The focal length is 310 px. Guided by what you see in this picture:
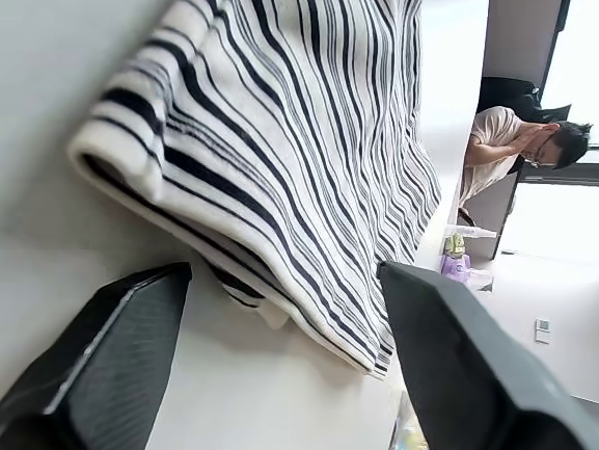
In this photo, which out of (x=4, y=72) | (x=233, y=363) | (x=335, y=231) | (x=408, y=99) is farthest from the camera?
(x=408, y=99)

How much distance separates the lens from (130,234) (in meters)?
0.077

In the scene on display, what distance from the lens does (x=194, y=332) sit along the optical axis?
0.308 ft

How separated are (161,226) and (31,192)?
26mm

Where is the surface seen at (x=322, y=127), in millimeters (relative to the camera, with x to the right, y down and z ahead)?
(9, -37, 125)

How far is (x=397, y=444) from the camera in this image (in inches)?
13.78

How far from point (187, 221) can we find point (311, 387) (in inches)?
5.34

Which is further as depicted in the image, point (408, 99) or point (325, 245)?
point (408, 99)

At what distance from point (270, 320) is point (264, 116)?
7.2 centimetres

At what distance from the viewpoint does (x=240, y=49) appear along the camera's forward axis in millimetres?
83

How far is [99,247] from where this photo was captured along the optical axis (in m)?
0.073

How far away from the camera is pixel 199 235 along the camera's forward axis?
0.257 feet

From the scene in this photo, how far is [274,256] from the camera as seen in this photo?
0.294ft

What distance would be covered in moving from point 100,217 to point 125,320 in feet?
0.089

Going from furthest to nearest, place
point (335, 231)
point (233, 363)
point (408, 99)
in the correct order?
1. point (408, 99)
2. point (335, 231)
3. point (233, 363)

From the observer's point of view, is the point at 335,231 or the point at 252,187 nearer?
the point at 252,187

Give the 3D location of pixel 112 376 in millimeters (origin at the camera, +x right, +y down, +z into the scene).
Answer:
(-36, 29, 57)

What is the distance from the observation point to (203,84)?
0.073 meters

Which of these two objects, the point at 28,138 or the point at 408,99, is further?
the point at 408,99

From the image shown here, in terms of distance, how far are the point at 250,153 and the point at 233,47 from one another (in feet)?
0.083

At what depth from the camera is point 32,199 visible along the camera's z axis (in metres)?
0.064

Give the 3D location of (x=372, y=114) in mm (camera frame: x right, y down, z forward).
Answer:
(36, -54, 164)

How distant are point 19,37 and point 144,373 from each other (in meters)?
0.073
